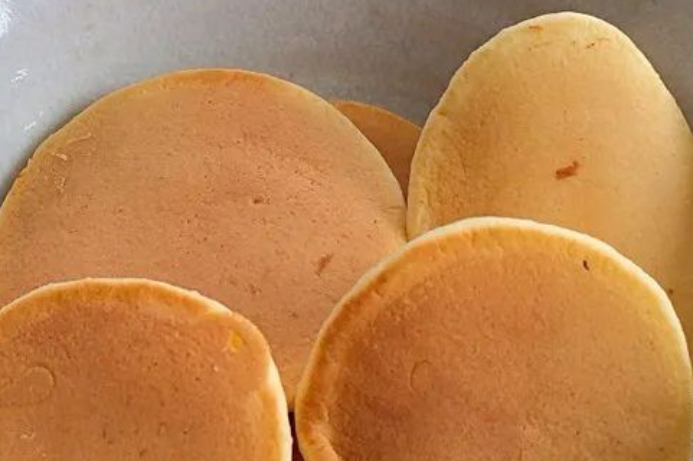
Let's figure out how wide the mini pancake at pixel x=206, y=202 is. 0.072 m.
